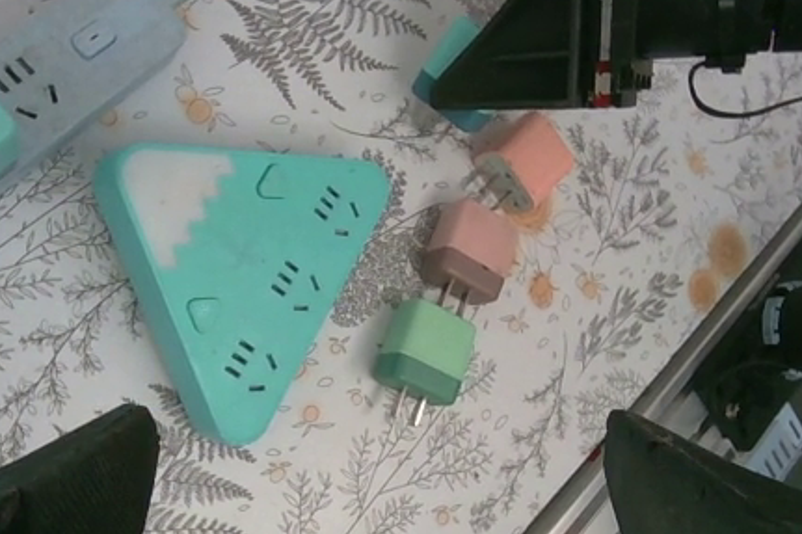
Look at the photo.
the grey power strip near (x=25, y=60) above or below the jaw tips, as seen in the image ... Above.
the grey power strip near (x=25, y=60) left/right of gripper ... Left.
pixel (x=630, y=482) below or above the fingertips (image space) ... Below.
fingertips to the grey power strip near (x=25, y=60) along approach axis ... 0.188 metres.
